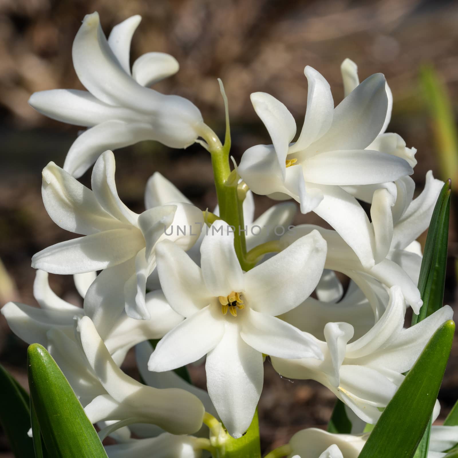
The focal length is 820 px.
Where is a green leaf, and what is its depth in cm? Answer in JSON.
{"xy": [435, 258], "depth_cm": 16.6}
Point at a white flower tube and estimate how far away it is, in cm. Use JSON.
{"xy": [234, 315], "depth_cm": 15.9}
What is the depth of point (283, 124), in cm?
15.0
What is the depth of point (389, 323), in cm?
15.5
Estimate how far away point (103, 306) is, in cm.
16.0
